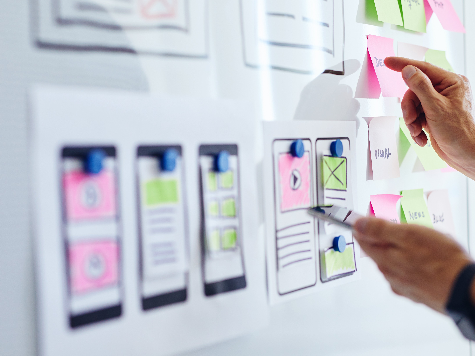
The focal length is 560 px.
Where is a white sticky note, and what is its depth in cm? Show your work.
Pixel: (383, 148)
Endpoints: (381, 117), (386, 179)
Apparent size = sqrt((386 - 381)^2 + (179 - 117)^2) = 62 px
True size: about 7.0 cm
Distance from the camera = focal length * true size / apparent size = 560 * 7.0 / 62 = 63.2 cm
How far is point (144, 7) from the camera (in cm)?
44.4
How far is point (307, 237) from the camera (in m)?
0.538
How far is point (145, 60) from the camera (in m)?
0.447
